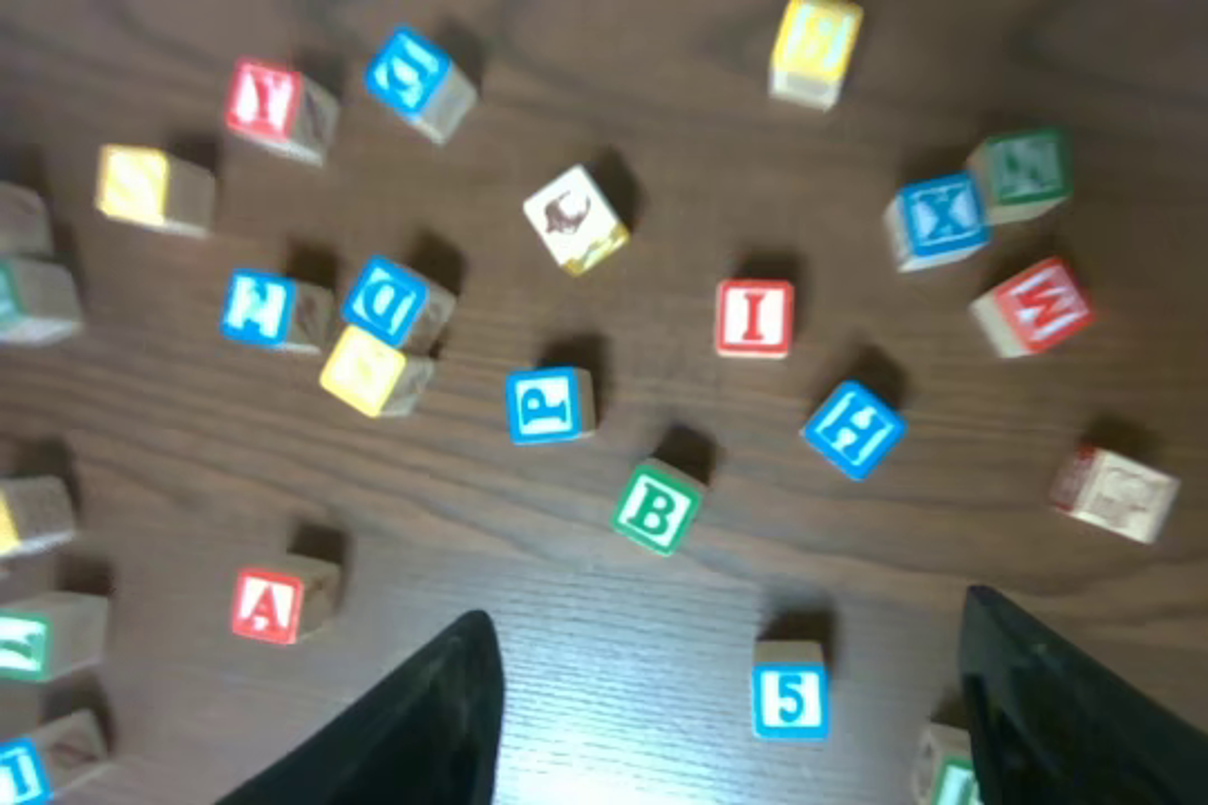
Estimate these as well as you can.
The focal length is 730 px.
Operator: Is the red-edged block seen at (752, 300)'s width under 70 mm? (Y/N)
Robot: Y
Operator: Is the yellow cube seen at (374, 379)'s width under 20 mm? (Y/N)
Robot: N
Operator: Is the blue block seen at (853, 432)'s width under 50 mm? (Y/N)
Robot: Y
